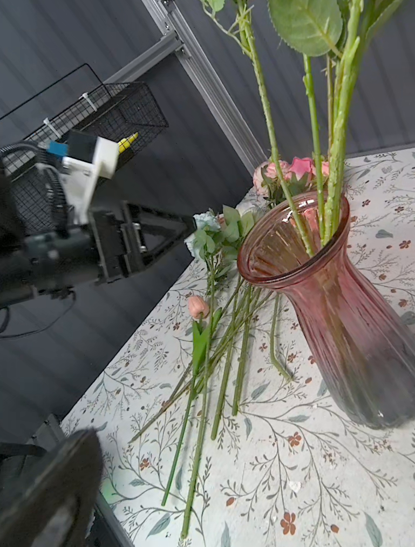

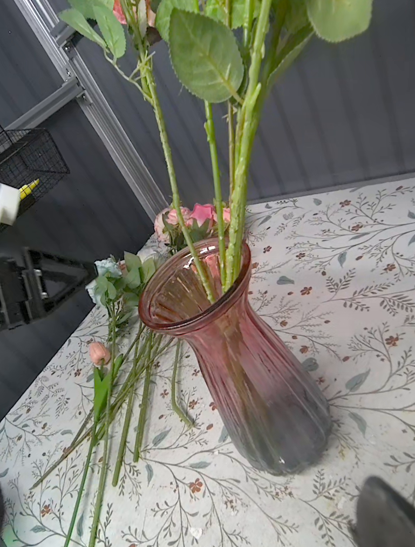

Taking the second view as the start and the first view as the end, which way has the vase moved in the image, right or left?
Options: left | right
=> right
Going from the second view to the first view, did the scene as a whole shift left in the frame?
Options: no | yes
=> no
